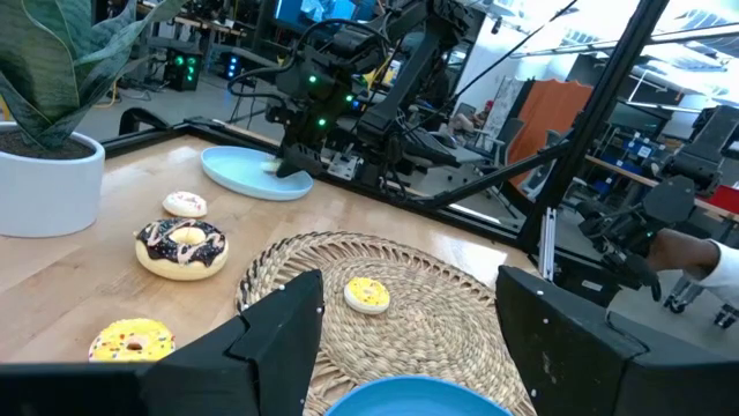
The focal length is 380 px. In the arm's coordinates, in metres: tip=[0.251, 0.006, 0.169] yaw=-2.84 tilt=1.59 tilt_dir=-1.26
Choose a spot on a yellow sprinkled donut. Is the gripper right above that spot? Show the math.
Yellow sprinkled donut: at (136, 340)
Where the gripper would land: below the picture
Offset right in the picture ≈ -0.125 m
Offset up in the picture ≈ 0.115 m
Picture right, in the arm's axes = (cos(yaw), sin(yaw)) = (cos(-2.84), sin(-2.84)) = (-0.955, -0.297)
Picture up, in the arm's axes = (-sin(yaw), cos(yaw)) = (0.297, -0.955)
Move = offset right × picture right + offset up × picture up = -0.125 × (-0.955, -0.297) + 0.115 × (0.297, -0.955) = (0.154, -0.073) m
New position = tip + move = (0.251, 0.006) + (0.154, -0.073) = (0.405, -0.067) m
Distance to move = √(0.154² + (-0.073)²) = 0.170 m
Lined up (within 0.02 m)? 0.170 ≥ 0.02, so no
